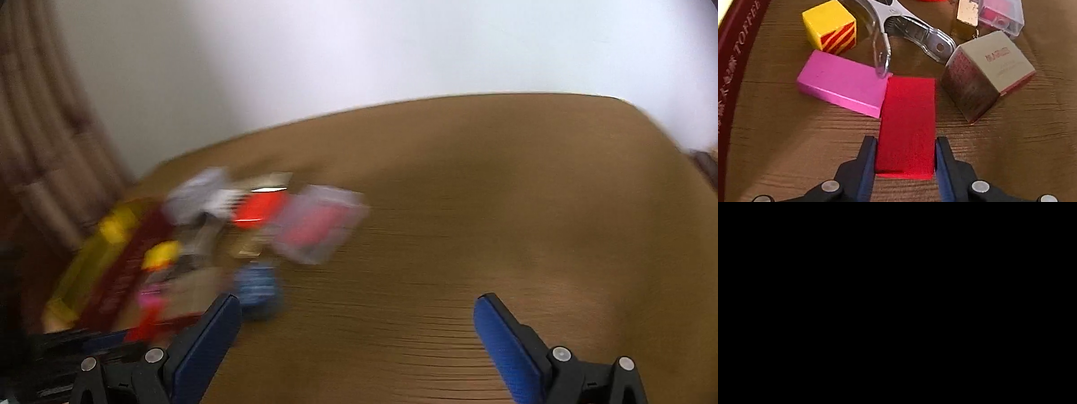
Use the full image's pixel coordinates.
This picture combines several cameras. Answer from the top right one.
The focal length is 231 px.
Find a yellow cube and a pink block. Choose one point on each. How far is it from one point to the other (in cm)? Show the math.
Yellow cube: pixel (829, 25), depth ≈ 14.7 cm
Pink block: pixel (841, 84), depth ≈ 14.1 cm
Gap in the image plane ≈ 4.1 cm
Depth gap = 14.7 - 14.1 = 0.6 cm
Total distance = √(gap in the image plane² + depth gap²) = √(4.1² + 0.6²) = 4.1 cm
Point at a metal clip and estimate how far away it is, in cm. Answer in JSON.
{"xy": [893, 16], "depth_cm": 16.7}
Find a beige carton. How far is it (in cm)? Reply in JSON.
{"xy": [987, 72], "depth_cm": 12.7}
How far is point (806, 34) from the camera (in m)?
0.174
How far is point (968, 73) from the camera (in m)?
0.137
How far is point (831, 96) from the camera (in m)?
0.139
